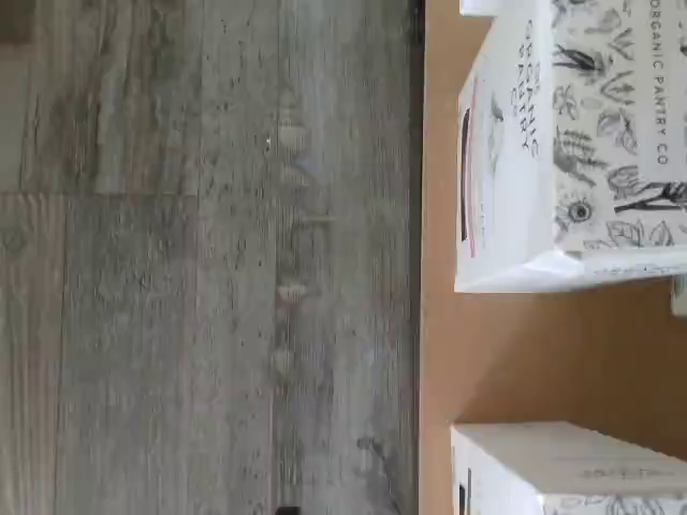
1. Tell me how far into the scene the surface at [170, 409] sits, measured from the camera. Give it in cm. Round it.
About 44 cm.
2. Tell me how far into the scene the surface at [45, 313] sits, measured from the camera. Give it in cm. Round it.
About 44 cm.
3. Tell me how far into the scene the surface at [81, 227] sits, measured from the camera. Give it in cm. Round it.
About 45 cm.
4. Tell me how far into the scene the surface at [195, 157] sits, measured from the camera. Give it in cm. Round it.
About 46 cm.
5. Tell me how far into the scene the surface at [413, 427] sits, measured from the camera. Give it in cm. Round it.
About 44 cm.
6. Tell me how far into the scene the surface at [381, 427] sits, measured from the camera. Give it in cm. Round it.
About 44 cm.
